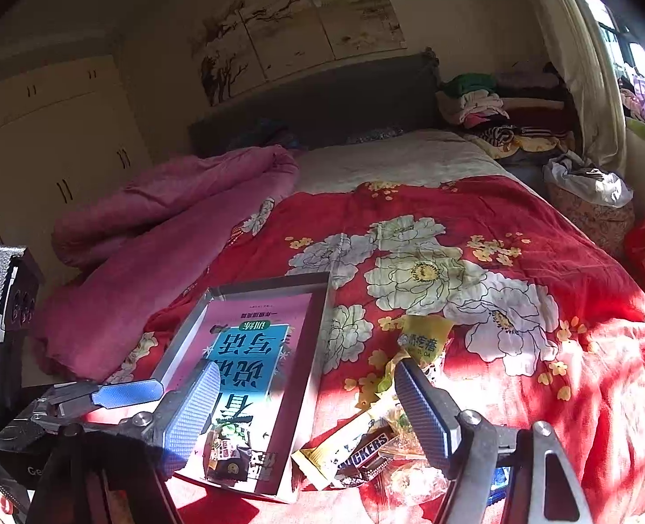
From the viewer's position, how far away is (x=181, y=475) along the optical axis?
186 millimetres

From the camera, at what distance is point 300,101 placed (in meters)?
1.901

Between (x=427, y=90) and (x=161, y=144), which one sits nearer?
(x=427, y=90)

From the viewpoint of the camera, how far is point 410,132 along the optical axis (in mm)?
1657

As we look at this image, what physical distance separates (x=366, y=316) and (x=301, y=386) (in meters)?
0.116

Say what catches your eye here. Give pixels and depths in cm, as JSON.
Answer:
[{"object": "yellow pouch", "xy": [422, 340], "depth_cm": 23.3}, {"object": "red floral quilt", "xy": [491, 253], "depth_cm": 34.9}]

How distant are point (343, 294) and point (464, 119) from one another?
4.922 feet

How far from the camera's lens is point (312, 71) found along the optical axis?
1815 millimetres

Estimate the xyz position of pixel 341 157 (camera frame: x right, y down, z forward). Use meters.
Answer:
(0.102, -0.540, 1.339)

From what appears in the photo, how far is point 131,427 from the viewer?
5.9 centimetres

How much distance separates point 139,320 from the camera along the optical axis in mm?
421

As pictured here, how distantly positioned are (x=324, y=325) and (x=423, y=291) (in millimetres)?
134

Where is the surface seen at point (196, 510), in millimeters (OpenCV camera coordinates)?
(-118, 232, 157)

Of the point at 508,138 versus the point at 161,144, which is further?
the point at 161,144

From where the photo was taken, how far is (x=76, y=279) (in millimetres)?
728

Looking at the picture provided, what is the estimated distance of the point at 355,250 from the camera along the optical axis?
462 mm

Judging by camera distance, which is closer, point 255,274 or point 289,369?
point 289,369

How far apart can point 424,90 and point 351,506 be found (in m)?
2.199
